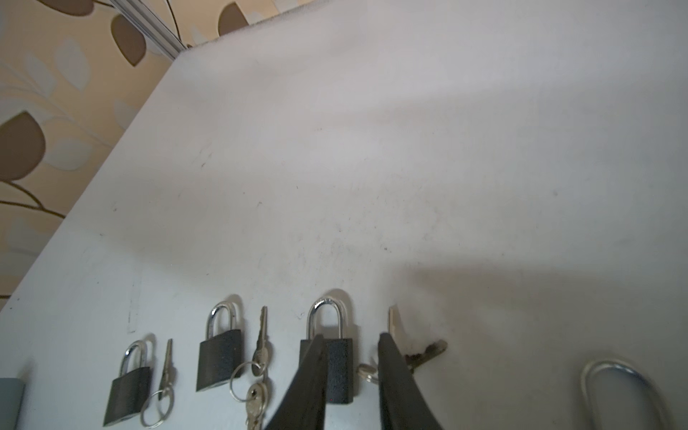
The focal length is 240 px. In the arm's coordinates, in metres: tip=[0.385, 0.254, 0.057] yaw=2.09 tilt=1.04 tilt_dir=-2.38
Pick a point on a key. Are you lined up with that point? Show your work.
Key: pixel (261, 356)
Going straight down, the gripper lands at: (383, 349)
Offset right in the image ≈ -0.082 m
Offset up in the image ≈ -0.003 m
Image right, in the arm's axes = (cos(yaw), sin(yaw)) = (cos(2.09), sin(2.09)) = (-0.496, 0.868)
Image up, in the arm's axes = (-sin(yaw), cos(yaw)) = (-0.868, -0.496)
Move = offset right · image right + offset up · image up = -0.082 · (-0.496, 0.868) + (-0.003) · (-0.868, -0.496) = (0.043, -0.070) m
New position = tip + move = (0.385, 0.254) + (0.043, -0.070) = (0.428, 0.184) m
Distance to move = √(0.043² + (-0.070)²) = 0.082 m
Lined up (within 0.02 m)? 0.082 ≥ 0.02, so no
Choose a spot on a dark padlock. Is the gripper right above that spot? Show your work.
Dark padlock: pixel (220, 351)
Going straight down, the gripper lands at: (383, 349)
Offset right in the image ≈ -0.112 m
Offset up in the image ≈ 0.000 m
Image right, in the arm's axes = (cos(yaw), sin(yaw)) = (cos(2.09), sin(2.09)) = (-0.496, 0.868)
Image up, in the arm's axes = (-sin(yaw), cos(yaw)) = (-0.868, -0.496)
Move = offset right · image right + offset up · image up = -0.112 · (-0.496, 0.868) + 0.000 · (-0.868, -0.496) = (0.056, -0.097) m
New position = tip + move = (0.385, 0.254) + (0.056, -0.097) = (0.441, 0.157) m
Distance to move = √(0.056² + (-0.097)²) = 0.112 m
Lined up (within 0.02 m)? 0.112 ≥ 0.02, so no
